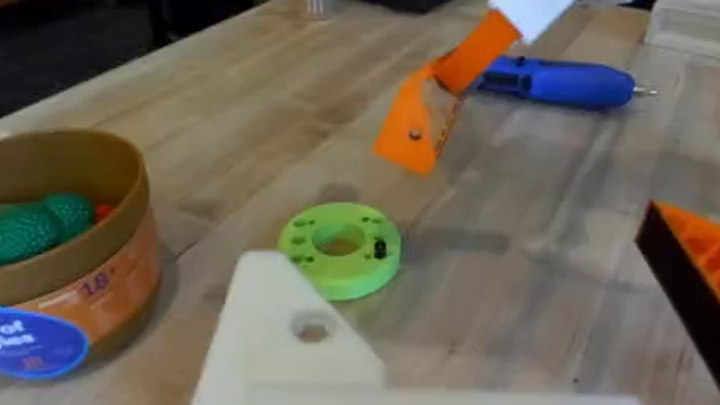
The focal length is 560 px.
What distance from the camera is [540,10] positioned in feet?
0.954

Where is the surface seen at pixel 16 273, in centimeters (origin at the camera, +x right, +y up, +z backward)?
(-16.9, -3.5, -28.5)

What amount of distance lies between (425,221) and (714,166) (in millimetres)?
281

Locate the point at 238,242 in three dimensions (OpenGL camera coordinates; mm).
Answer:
(-94, -31, -444)

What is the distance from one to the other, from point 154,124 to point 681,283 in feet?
1.803

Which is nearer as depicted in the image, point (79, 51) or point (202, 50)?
point (202, 50)

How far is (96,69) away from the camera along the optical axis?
8.225ft

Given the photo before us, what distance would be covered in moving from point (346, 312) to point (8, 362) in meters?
0.197

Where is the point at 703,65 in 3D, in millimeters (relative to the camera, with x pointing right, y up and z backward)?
(425, 169, -679)

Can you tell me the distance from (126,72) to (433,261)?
0.484 m

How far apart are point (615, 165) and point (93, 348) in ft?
1.463

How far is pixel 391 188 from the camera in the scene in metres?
0.494

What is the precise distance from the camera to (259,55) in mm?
732

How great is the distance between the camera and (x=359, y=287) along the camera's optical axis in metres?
0.386

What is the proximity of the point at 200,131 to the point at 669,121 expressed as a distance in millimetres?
484

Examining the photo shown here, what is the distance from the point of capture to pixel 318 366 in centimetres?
9.9

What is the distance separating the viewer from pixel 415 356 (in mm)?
355

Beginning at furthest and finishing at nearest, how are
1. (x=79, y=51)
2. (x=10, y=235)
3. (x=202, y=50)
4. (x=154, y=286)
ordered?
(x=79, y=51)
(x=202, y=50)
(x=154, y=286)
(x=10, y=235)

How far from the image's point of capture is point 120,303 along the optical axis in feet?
1.122

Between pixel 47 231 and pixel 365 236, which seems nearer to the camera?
pixel 47 231

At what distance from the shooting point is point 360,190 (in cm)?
49.3

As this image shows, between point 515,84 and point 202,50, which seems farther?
point 202,50

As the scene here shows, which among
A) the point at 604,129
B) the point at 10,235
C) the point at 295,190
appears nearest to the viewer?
the point at 10,235
